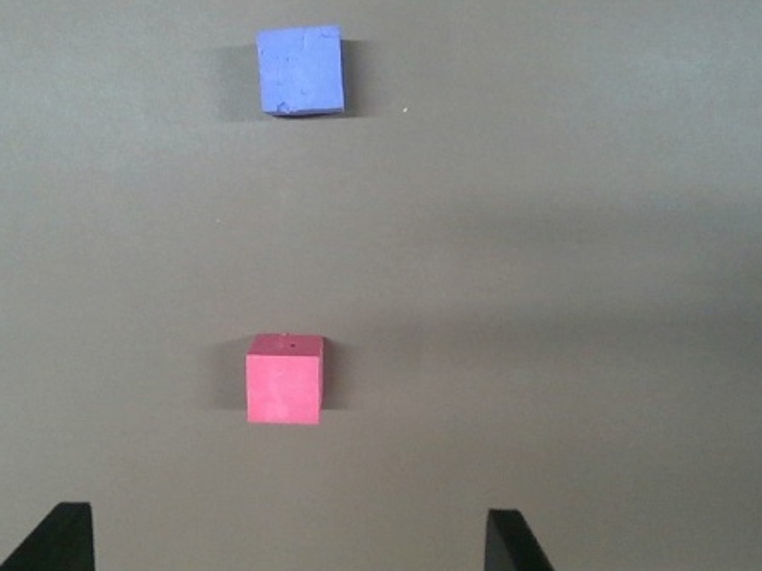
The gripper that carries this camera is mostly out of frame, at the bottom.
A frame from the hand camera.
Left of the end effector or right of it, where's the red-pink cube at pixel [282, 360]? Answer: Easy: left.
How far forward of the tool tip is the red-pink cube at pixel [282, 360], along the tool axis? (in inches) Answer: 14.8 in in the pointing direction.
